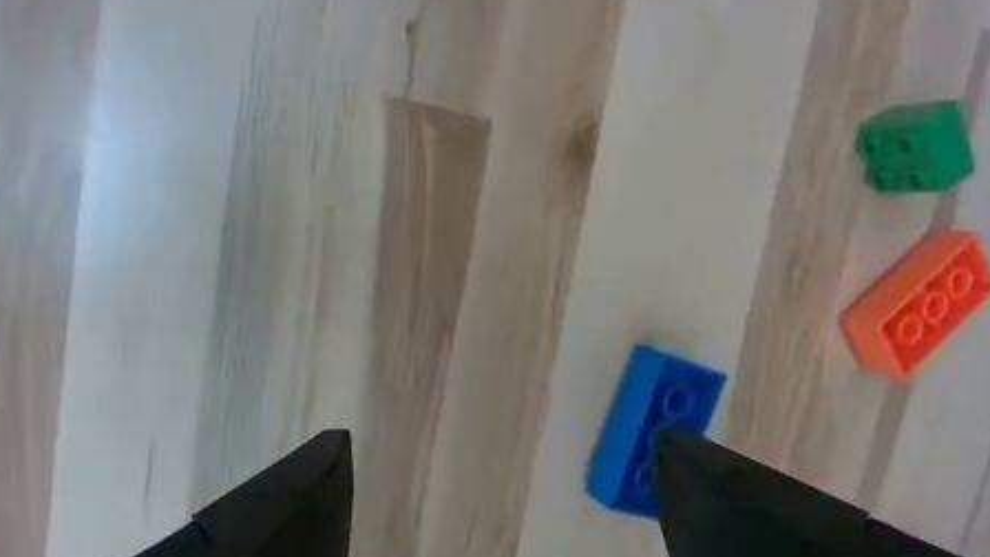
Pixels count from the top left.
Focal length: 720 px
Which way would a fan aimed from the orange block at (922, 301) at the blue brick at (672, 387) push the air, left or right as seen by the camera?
left
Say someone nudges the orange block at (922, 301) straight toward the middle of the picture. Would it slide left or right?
left
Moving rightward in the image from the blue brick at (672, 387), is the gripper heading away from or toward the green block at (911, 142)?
toward
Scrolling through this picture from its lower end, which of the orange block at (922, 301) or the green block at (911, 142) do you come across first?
the orange block
